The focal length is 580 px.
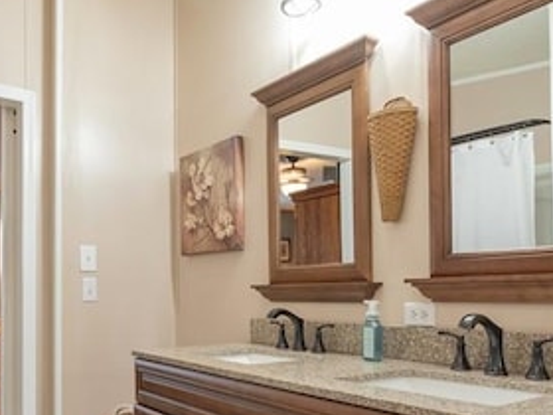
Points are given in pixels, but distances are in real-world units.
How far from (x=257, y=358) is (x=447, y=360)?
672 mm

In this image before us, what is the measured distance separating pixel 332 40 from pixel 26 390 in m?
1.95

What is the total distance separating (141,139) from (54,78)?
481 millimetres

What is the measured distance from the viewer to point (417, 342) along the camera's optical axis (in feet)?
5.84

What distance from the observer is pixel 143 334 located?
2820 mm

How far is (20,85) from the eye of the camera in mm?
2679

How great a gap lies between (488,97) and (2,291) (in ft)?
7.39

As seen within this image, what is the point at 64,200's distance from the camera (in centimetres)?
265

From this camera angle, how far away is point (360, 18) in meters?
2.15

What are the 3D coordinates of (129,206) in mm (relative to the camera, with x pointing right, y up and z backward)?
(-734, -8, -2870)

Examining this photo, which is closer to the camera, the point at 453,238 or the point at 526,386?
the point at 526,386

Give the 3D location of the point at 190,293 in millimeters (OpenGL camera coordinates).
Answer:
(-435, -443, -2859)

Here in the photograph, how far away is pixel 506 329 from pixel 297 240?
3.01 ft

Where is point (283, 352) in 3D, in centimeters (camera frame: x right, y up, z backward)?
(3, -56, -214)

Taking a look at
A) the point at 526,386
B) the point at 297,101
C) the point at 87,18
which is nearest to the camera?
the point at 526,386

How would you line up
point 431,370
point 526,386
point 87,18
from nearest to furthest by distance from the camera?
point 526,386 → point 431,370 → point 87,18

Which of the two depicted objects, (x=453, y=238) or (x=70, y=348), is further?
(x=70, y=348)

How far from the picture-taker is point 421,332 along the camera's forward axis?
1774 millimetres

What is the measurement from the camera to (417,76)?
191 cm

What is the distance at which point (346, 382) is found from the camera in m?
1.38

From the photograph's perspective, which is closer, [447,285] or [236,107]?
[447,285]

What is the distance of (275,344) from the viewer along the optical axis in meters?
2.30

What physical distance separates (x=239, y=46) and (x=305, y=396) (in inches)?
71.3
